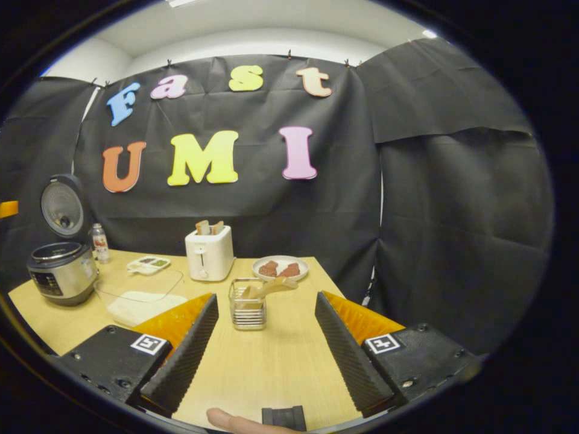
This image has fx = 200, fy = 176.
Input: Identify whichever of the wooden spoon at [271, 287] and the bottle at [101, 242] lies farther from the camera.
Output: It would be the bottle.
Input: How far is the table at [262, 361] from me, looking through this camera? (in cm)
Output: Looks like 25.2 cm.
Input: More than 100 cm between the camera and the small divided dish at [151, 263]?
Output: nope
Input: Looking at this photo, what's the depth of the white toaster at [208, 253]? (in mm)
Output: Approximately 565 mm.
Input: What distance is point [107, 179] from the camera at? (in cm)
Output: Its depth is about 71.5 cm.
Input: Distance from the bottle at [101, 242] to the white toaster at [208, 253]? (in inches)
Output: 21.0 in
